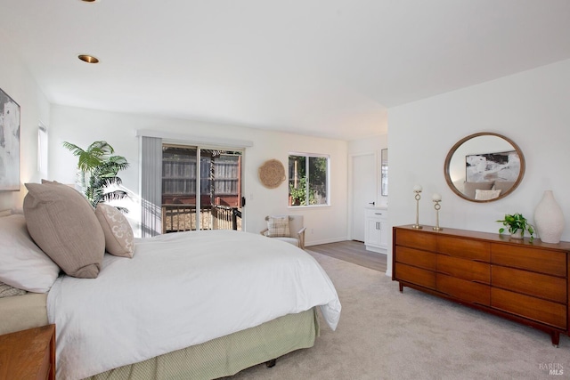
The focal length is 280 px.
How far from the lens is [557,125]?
2617 mm

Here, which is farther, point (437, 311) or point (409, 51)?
point (437, 311)

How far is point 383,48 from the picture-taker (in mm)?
2305

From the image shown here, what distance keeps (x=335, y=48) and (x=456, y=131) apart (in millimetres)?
1996

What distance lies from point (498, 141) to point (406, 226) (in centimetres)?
134

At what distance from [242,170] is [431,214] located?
10.8 ft

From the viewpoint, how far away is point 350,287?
3.50 m

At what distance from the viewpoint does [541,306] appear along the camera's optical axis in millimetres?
2309

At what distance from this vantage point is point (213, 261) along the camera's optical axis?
5.99ft

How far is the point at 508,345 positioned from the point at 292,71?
3.02m

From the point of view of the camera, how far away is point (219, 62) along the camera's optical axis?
2.58 meters

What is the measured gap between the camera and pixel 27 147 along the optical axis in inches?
107

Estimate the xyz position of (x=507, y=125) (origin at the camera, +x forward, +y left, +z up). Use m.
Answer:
(2.93, -2.34, 0.68)

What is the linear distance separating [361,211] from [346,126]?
2281 millimetres

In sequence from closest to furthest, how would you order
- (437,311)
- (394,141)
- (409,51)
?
(409,51)
(437,311)
(394,141)

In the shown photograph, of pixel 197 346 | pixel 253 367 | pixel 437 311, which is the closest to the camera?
pixel 197 346

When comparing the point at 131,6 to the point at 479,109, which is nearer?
the point at 131,6

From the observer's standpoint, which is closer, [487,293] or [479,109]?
[487,293]

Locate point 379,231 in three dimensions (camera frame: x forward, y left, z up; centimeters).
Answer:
(551, -188, -83)

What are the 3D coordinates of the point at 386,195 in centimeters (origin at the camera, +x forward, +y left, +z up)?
(594, -216, -11)

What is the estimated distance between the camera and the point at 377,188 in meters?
6.12

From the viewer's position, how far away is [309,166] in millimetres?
6438

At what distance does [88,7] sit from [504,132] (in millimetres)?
3812
